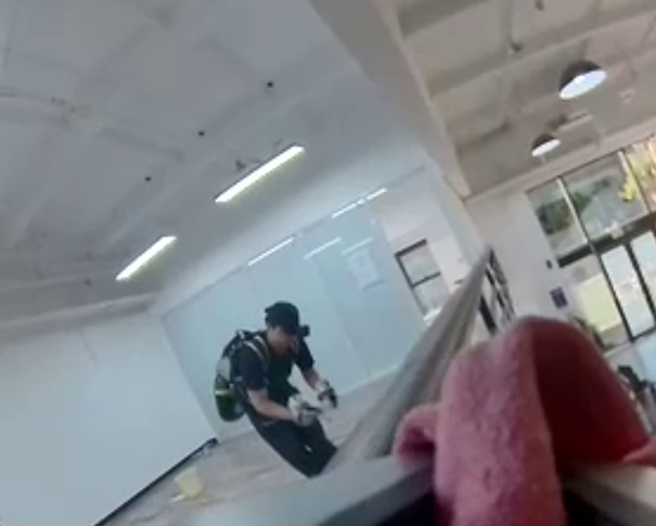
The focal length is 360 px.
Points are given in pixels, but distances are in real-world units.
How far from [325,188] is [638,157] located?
257.16 inches

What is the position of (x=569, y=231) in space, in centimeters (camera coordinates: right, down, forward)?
(499.7, -73.3, 630.3)

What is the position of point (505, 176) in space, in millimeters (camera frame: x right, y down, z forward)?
(3576, -1883, 6680)

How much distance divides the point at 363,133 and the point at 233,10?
249.3 cm

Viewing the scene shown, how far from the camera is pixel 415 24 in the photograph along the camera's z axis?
3.366 meters

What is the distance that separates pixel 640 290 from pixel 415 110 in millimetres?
7238

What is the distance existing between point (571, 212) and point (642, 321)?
314.3 cm

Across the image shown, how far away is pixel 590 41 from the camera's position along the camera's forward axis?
4.146 meters

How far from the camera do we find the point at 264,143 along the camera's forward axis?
4.982m

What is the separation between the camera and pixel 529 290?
6.727 m

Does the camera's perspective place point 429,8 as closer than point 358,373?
Yes

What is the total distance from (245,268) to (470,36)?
4.518 meters

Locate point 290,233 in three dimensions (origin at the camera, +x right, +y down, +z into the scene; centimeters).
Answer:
(-54.5, -42.1, 539.8)

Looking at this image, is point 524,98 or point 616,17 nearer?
point 616,17

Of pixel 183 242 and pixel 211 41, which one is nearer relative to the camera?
pixel 211 41

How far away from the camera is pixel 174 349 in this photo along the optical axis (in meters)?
6.316

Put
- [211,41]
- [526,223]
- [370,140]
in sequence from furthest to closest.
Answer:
[526,223], [370,140], [211,41]

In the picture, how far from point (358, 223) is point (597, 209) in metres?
5.314

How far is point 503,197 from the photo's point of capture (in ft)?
22.603

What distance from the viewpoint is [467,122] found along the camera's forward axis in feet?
20.140

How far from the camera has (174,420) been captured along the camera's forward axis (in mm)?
5686

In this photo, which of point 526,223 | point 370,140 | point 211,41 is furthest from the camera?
point 526,223

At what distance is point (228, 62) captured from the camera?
345.6 cm
